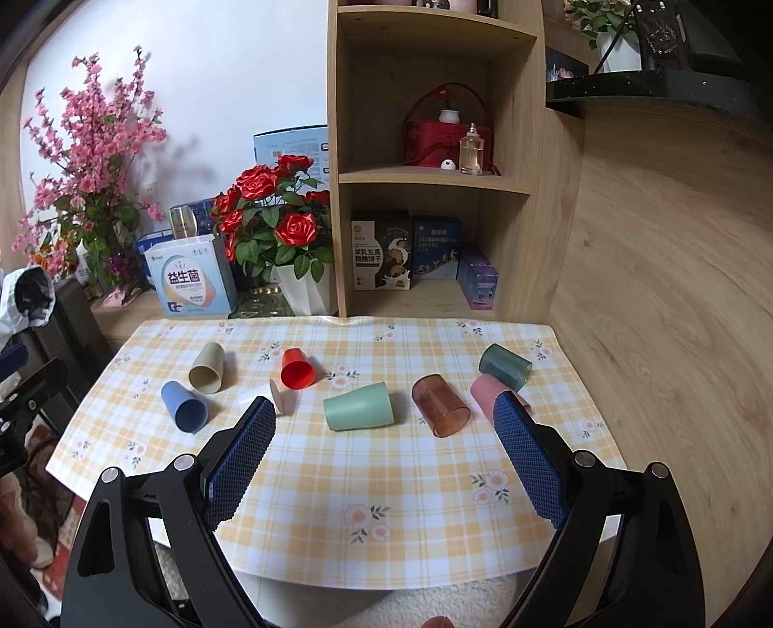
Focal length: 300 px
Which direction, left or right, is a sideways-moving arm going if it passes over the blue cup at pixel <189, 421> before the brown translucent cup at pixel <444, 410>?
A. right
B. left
A
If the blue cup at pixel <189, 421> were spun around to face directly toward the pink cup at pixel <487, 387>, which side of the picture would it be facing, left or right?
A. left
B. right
B
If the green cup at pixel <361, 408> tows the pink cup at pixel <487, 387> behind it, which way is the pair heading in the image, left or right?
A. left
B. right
A
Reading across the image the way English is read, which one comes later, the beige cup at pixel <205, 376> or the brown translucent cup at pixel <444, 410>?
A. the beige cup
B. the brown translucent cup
B
